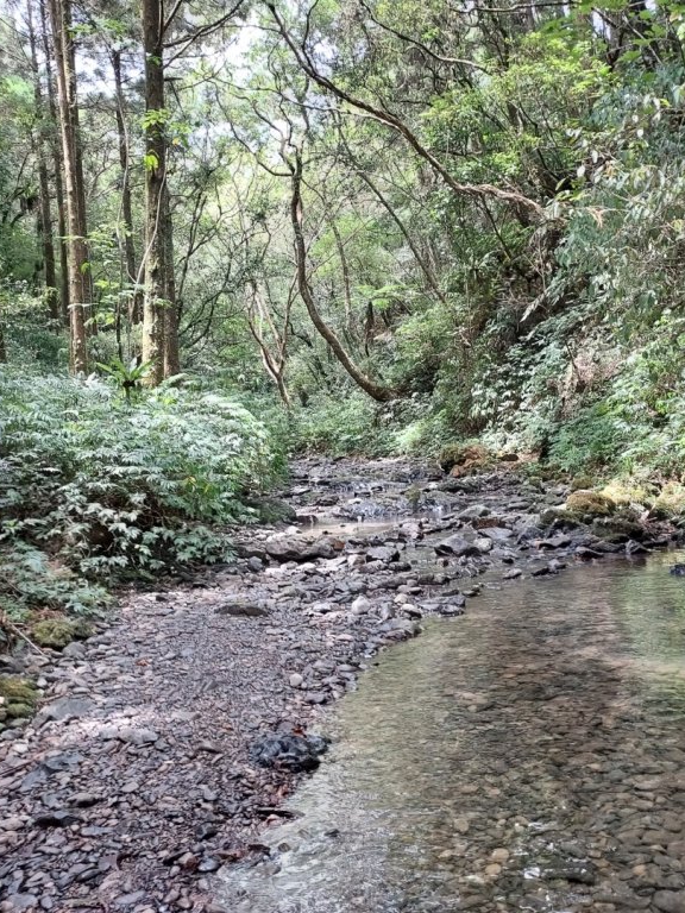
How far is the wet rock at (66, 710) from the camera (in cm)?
421.9
